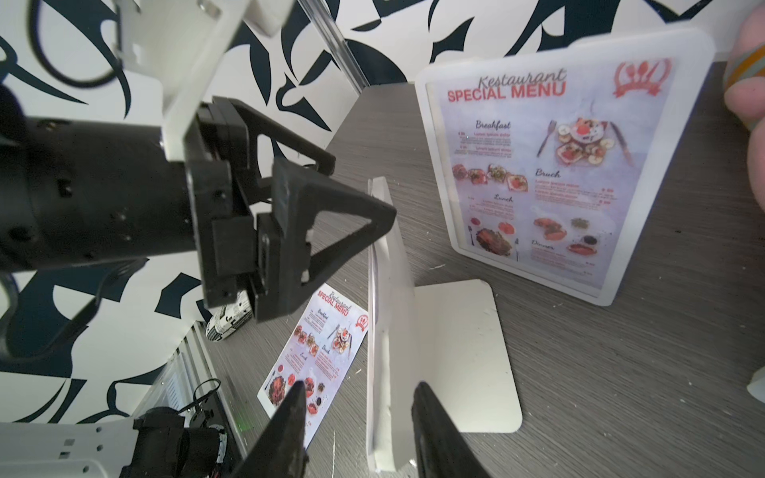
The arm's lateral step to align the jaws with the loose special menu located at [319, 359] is 0.08 m left.
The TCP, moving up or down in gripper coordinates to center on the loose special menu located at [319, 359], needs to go 0.25 m down.
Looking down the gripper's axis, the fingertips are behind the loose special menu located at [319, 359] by 0.23 m.
